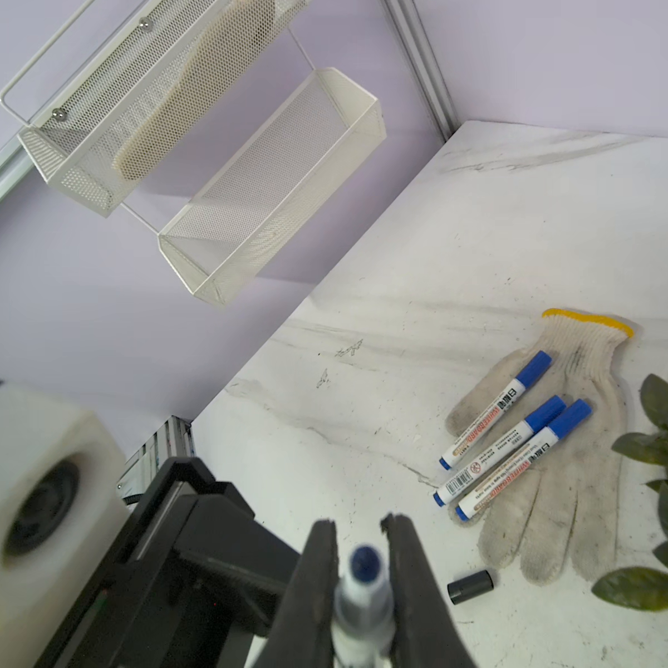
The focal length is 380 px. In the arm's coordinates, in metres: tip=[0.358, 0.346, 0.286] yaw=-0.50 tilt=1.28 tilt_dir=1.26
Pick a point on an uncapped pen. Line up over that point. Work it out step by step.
Uncapped pen: pixel (363, 602)
Going straight down, the gripper lands at: (556, 638)
Error right in the picture: about 0.014 m (measured parallel to the ground, though from here the point appears left of the landing spot)
Error up in the picture: about -0.016 m (measured parallel to the ground, though from here the point appears above the landing spot)
Picture right, in the arm's axes = (cos(yaw), sin(yaw)) = (cos(-0.50), sin(-0.50)) = (0.878, -0.479)
Picture up, in the arm's axes = (-sin(yaw), cos(yaw)) = (0.479, 0.878)
Move = error right * picture right + error up * picture up = 0.014 * (0.878, -0.479) + (-0.016) * (0.479, 0.878) = (0.005, -0.021) m
Goal = tip + move = (0.358, 0.346) + (0.005, -0.021) = (0.363, 0.325) m
Distance to move = sqrt(0.005^2 + (-0.021)^2) = 0.022 m
Already lined up (within 0.02 m)? 0.022 >= 0.02, so no
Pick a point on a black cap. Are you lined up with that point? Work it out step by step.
Black cap: pixel (470, 586)
Going straight down, the gripper lands at: (556, 638)
Error right in the picture: about -0.051 m
Error up in the picture: about 0.033 m
Picture right, in the arm's axes = (cos(yaw), sin(yaw)) = (cos(-0.50), sin(-0.50)) = (0.878, -0.479)
Picture up, in the arm's axes = (-sin(yaw), cos(yaw)) = (0.479, 0.878)
Move = error right * picture right + error up * picture up = -0.051 * (0.878, -0.479) + 0.033 * (0.479, 0.878) = (-0.029, 0.053) m
Goal = tip + move = (0.358, 0.346) + (-0.029, 0.053) = (0.329, 0.399) m
Distance to move = sqrt((-0.029)^2 + 0.053^2) = 0.060 m
Lined up (within 0.02 m)? 0.060 >= 0.02, so no
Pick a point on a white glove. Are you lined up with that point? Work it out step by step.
White glove: pixel (566, 521)
Going straight down, the gripper lands at: (556, 638)
Error right in the picture: about 0.031 m
Error up in the picture: about 0.064 m
Picture right, in the arm's axes = (cos(yaw), sin(yaw)) = (cos(-0.50), sin(-0.50)) = (0.878, -0.479)
Picture up, in the arm's axes = (-sin(yaw), cos(yaw)) = (0.479, 0.878)
Move = error right * picture right + error up * picture up = 0.031 * (0.878, -0.479) + 0.064 * (0.479, 0.878) = (0.058, 0.041) m
Goal = tip + move = (0.358, 0.346) + (0.058, 0.041) = (0.416, 0.387) m
Distance to move = sqrt(0.058^2 + 0.041^2) = 0.071 m
Lined up (within 0.02 m)? 0.071 >= 0.02, so no
